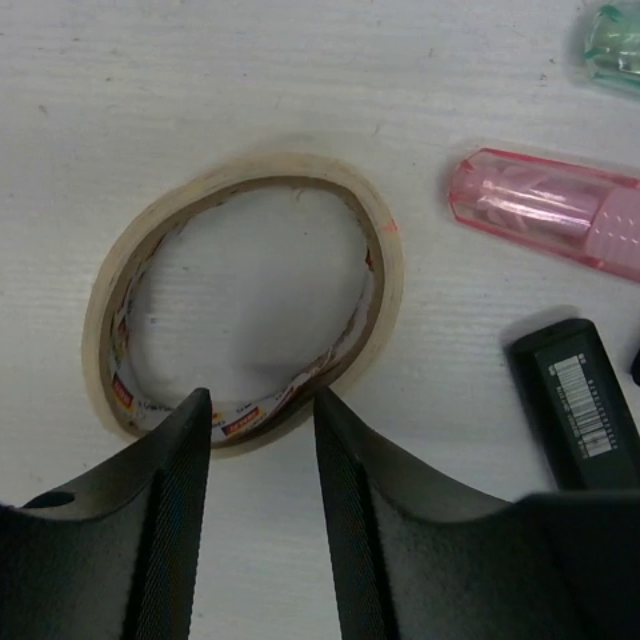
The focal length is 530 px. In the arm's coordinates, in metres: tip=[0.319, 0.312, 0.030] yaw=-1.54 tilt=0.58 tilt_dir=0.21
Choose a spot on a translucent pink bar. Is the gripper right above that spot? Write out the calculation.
Translucent pink bar: pixel (614, 223)
Going straight down, the gripper lands at: (270, 366)
Offset right in the image: about 0.089 m
Offset up in the image: about 0.047 m
Image right, in the arm's axes = (cos(yaw), sin(yaw)) = (cos(-1.54), sin(-1.54)) = (0.031, -1.000)
Image up, in the arm's axes = (-sin(yaw), cos(yaw)) = (1.000, 0.031)
Move = offset right * image right + offset up * image up = 0.089 * (0.031, -1.000) + 0.047 * (1.000, 0.031) = (0.050, -0.088) m
Target = tip + move = (0.319, 0.312) + (0.050, -0.088) = (0.369, 0.224) m
Length of the move = sqrt(0.050^2 + (-0.088)^2) = 0.101 m
Lined up (within 0.02 m)? 0.101 >= 0.02, so no
